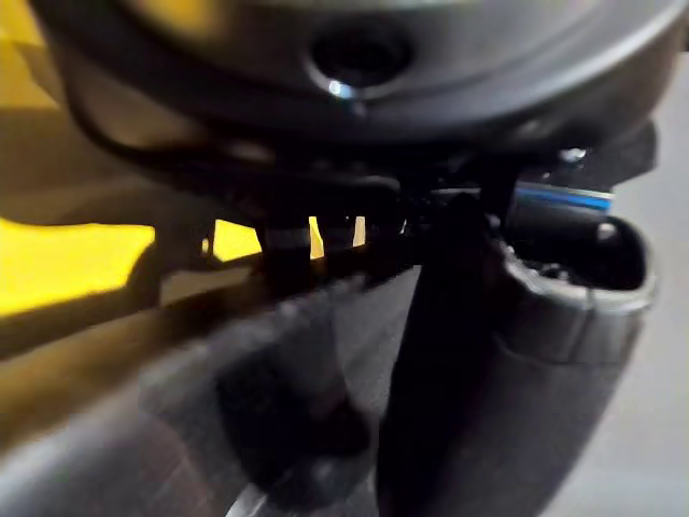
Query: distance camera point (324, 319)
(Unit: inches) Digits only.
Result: 2.7
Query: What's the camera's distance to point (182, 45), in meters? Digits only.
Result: 0.041
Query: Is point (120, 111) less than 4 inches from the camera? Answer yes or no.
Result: yes
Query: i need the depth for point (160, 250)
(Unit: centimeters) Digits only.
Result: 8.0
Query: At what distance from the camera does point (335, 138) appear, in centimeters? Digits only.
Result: 5.0
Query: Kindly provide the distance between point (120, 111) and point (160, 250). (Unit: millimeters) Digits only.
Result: 37
